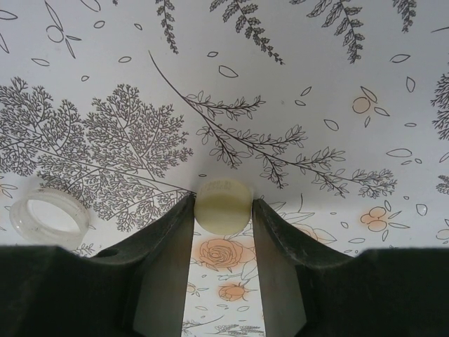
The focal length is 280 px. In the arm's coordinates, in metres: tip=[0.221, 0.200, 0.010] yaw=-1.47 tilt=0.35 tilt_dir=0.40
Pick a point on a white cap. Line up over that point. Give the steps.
White cap: pixel (223, 200)
Going straight down, the gripper lands at: (222, 202)
Error right in the picture ≈ 0.002 m
Error up in the picture ≈ 0.008 m
Picture right, in the arm's axes = (cos(yaw), sin(yaw)) = (cos(-1.47), sin(-1.47)) = (0.101, -0.995)
Picture up, in the arm's axes = (-sin(yaw), cos(yaw)) = (0.995, 0.101)
Move = error right × picture right + error up × picture up = 0.002 × (0.101, -0.995) + 0.008 × (0.995, 0.101) = (0.008, -0.001) m
New position = tip + move = (0.221, 0.200) + (0.008, -0.001) = (0.229, 0.199) m
Distance to move = √(0.008² + (-0.001)²) = 0.008 m
Lined up before the move (within 0.02 m)? 0.008 < 0.02, so yes
